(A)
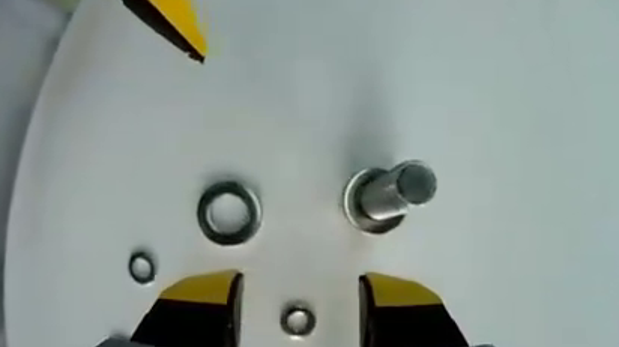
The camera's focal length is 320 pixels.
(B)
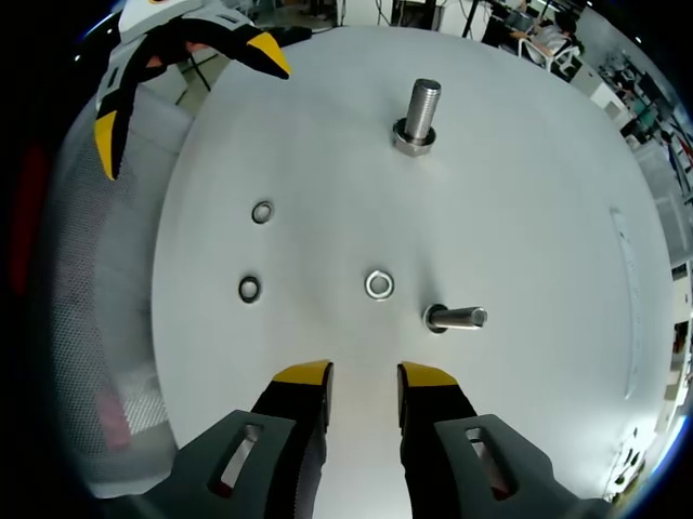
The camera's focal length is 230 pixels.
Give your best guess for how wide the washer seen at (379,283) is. Approximately 19 millimeters.
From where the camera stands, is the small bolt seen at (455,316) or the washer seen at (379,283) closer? Looks like the small bolt.
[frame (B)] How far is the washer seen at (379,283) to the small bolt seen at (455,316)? Around 55 millimeters.
